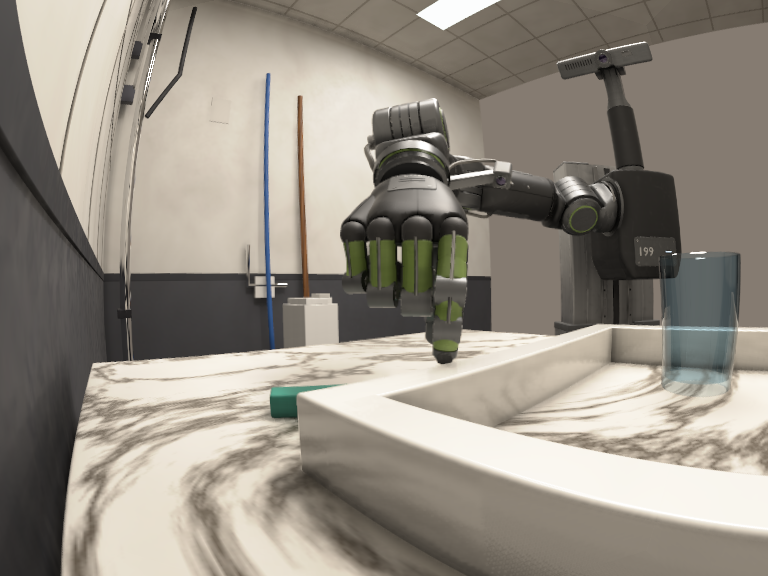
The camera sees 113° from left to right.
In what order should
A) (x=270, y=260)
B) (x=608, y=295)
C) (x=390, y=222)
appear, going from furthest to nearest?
(x=270, y=260) > (x=608, y=295) > (x=390, y=222)

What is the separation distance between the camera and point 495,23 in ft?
7.585

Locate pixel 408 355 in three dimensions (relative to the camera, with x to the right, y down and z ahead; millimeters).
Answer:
(28, 77, 437)

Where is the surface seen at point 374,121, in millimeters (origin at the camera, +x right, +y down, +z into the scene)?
(-9, -156, 342)

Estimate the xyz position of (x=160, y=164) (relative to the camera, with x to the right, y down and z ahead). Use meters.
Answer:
(-1.198, -0.662, 1.772)

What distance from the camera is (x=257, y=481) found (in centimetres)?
13.7

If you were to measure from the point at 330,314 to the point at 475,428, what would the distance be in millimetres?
1735

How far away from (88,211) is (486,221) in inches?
133.71

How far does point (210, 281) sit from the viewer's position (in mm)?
1971

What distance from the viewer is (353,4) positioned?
7.032 ft

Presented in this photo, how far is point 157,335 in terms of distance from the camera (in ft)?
5.818

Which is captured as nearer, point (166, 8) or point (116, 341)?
point (166, 8)

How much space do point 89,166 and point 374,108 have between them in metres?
2.515

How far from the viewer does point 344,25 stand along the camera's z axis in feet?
7.826

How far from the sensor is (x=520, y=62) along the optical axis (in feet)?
9.257

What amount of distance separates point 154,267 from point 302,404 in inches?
78.74

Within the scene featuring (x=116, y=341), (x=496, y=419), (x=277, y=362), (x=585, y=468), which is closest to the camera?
(x=585, y=468)

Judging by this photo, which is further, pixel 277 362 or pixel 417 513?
pixel 277 362

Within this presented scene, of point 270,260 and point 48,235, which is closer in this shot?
point 48,235

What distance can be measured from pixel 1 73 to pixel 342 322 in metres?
2.474

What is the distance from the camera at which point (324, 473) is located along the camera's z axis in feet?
0.441

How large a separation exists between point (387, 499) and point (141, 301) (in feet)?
6.690

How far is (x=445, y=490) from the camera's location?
0.290 ft
